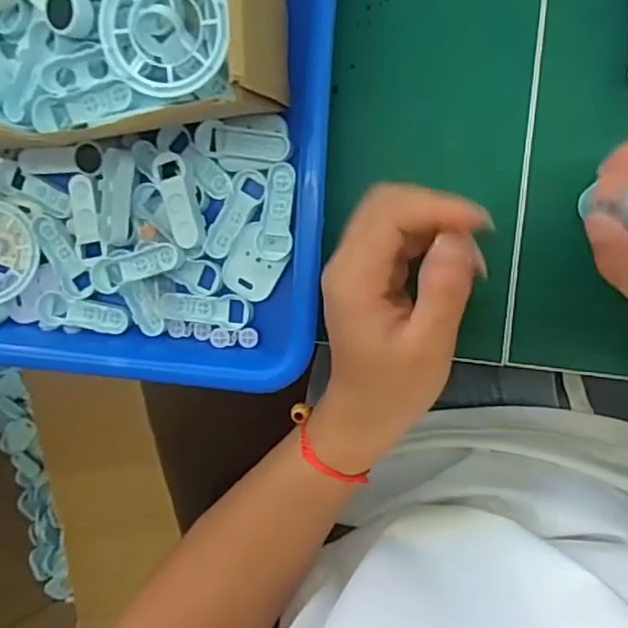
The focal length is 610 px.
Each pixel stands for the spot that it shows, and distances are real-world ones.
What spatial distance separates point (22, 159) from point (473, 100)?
248 millimetres

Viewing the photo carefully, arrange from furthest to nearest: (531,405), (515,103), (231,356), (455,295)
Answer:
(531,405)
(231,356)
(515,103)
(455,295)

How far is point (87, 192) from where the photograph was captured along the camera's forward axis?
1.117 ft

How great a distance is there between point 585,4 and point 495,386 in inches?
8.83

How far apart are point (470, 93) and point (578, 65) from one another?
0.054 m

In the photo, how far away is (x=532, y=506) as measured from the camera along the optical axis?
324mm

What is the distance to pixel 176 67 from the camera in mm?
266

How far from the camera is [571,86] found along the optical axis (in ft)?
0.930

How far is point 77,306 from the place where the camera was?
35.1 cm

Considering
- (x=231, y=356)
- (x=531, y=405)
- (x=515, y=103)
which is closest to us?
(x=515, y=103)

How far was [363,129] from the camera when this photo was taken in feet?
1.017

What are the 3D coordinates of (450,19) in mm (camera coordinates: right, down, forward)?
(71, -152, 299)

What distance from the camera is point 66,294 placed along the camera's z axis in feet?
1.152

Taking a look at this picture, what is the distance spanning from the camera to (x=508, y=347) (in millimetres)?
304

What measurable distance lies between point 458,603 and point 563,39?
0.886 ft

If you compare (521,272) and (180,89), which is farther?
(521,272)

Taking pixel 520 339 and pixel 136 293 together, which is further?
pixel 136 293

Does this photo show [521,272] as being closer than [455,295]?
No

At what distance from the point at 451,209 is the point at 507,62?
4.08 inches

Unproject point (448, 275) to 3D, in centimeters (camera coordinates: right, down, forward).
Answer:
(5.6, -1.6, 24.3)

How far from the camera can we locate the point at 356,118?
1.019 ft

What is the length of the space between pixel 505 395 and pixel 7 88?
0.318 m

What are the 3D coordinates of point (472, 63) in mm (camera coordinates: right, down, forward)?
(82, -129, 298)
